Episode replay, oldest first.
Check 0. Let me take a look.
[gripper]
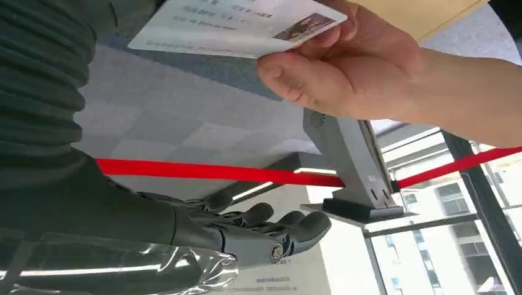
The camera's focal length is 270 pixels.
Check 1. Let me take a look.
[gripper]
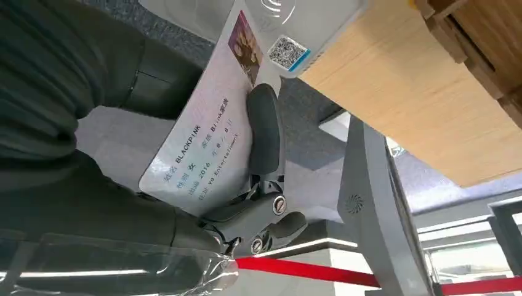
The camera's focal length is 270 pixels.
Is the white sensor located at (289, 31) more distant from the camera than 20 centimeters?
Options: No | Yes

No

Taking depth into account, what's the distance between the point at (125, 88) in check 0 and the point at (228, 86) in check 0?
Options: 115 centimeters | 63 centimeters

63 centimeters

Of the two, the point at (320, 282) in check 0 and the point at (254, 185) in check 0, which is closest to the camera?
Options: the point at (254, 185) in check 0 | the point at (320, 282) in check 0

the point at (320, 282) in check 0

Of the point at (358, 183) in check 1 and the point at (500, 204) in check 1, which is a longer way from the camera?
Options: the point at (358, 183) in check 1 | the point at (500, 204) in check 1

the point at (500, 204) in check 1

